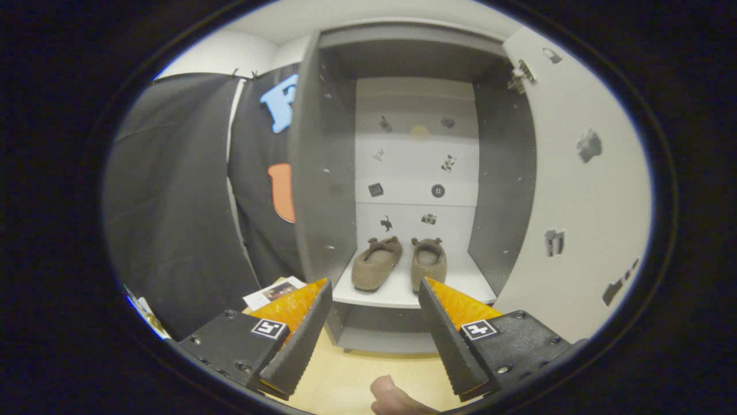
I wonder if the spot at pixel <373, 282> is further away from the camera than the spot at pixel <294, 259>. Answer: No.
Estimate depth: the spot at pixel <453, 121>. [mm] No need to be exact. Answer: 430 millimetres.
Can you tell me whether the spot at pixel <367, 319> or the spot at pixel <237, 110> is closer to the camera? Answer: The spot at pixel <367, 319>.
